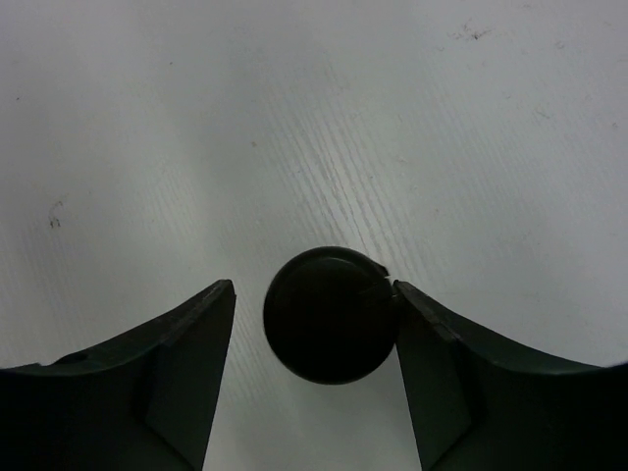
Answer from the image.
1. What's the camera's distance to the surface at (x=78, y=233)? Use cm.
22.9 cm.
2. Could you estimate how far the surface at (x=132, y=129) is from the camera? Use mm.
I'd say 233 mm.
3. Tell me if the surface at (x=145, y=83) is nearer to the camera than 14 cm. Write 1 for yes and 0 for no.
0
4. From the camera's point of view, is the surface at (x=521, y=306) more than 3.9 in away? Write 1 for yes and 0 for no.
1
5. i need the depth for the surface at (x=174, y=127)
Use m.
I'd say 0.231 m.
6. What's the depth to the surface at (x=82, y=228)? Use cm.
Around 23.0 cm.
